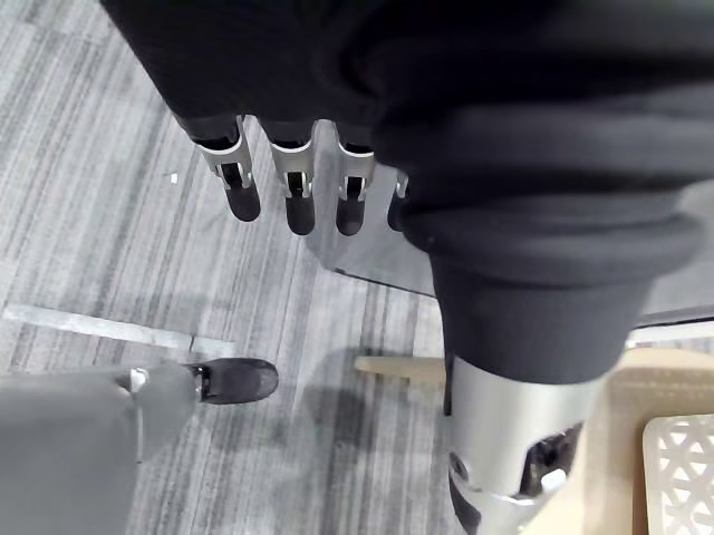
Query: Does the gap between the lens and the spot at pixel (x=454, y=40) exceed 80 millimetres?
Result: No.
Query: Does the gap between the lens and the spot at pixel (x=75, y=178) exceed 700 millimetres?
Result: No.
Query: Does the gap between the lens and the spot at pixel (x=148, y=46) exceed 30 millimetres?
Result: Yes.
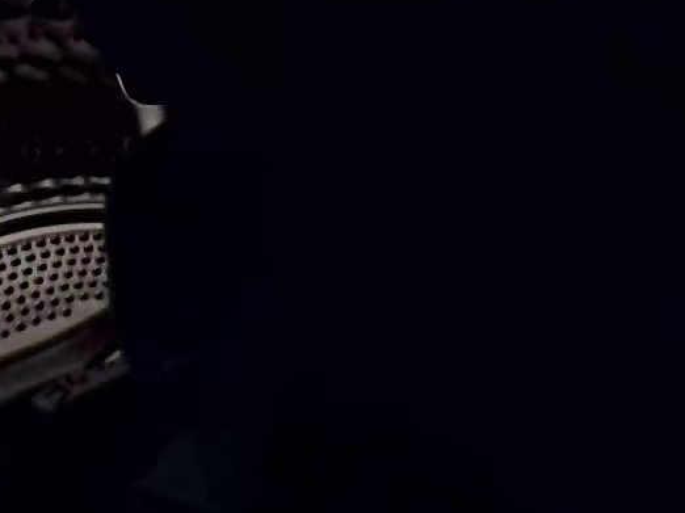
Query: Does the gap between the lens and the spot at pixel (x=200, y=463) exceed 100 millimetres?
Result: No.
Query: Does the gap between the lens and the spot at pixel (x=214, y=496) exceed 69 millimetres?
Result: No.
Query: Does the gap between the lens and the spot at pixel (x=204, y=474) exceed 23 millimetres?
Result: Yes.
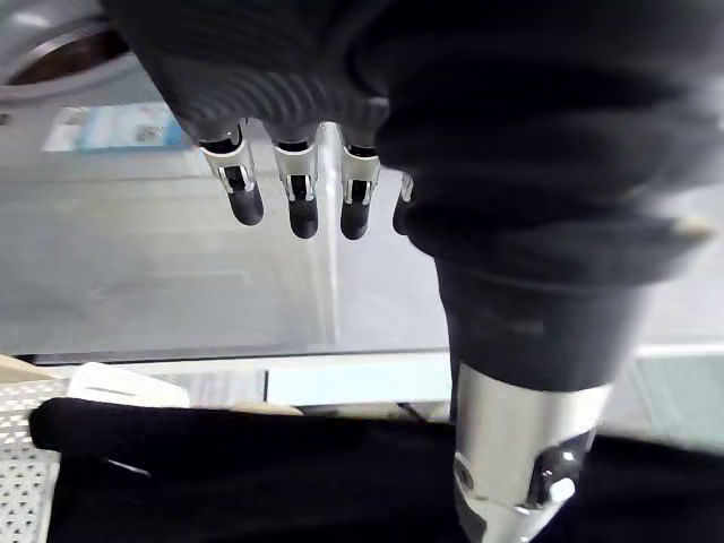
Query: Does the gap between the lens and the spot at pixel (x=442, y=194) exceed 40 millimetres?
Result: Yes.
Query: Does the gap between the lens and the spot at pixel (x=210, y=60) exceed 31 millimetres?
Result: Yes.
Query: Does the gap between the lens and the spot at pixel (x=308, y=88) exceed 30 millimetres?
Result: Yes.
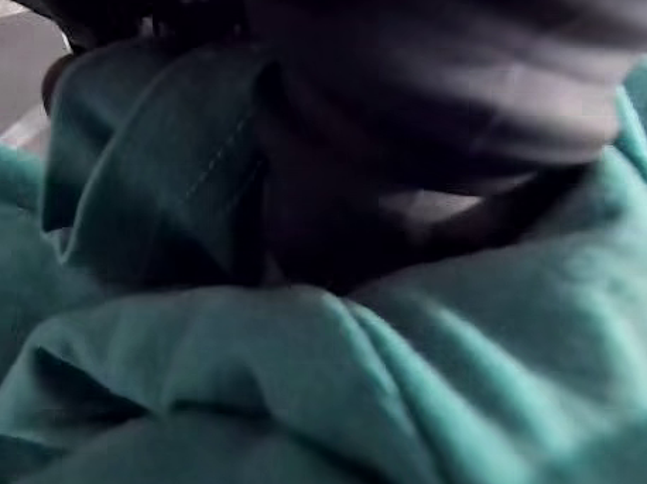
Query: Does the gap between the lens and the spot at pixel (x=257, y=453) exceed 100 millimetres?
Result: No.
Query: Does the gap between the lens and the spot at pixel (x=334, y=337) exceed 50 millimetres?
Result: Yes.
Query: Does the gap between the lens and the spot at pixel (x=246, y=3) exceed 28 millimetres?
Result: Yes.
